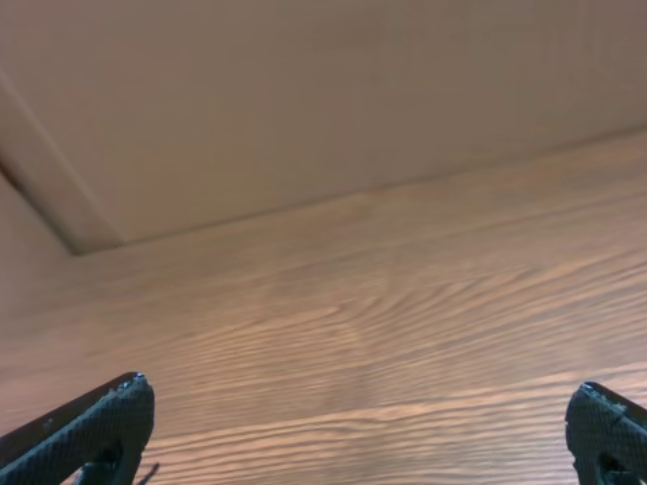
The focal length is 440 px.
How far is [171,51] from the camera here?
0.517 meters

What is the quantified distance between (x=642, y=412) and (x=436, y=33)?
1.611 feet

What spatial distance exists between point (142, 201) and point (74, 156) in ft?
0.328

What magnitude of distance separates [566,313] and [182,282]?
0.424 metres

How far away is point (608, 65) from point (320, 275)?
0.423 m

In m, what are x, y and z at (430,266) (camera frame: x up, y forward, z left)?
(-0.023, 0.418, -0.105)

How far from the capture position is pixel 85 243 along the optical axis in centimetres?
72.5

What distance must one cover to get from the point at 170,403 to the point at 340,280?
186 mm

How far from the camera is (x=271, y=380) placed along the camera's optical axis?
353 millimetres

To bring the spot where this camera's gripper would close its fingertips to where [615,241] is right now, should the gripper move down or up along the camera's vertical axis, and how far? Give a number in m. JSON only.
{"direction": "up", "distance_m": 0.035}

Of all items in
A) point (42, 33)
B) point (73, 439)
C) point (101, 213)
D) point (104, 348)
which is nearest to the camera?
point (73, 439)

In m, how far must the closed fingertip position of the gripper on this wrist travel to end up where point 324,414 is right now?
0.229

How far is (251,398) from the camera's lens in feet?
1.125

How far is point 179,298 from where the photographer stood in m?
0.515

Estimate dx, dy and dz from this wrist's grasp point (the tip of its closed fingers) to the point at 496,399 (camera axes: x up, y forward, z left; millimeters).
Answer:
(-67, 176, -103)

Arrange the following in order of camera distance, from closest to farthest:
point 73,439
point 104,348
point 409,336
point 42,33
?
point 73,439 < point 409,336 < point 104,348 < point 42,33

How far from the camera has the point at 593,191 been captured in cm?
44.2

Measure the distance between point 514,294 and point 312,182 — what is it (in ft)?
1.131

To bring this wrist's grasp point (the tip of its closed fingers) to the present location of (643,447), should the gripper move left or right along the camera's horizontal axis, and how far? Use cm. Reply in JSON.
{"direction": "right", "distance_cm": 4.5}

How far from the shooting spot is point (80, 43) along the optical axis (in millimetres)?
520

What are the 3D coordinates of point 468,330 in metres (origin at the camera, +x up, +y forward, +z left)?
(-0.069, 0.331, -0.113)

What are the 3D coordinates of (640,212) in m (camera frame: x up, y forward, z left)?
(0.029, 0.388, -0.302)

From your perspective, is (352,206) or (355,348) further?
(352,206)

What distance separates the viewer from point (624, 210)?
398mm

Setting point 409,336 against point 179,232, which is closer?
point 409,336

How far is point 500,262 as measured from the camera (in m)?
0.391

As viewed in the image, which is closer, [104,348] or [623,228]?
[623,228]
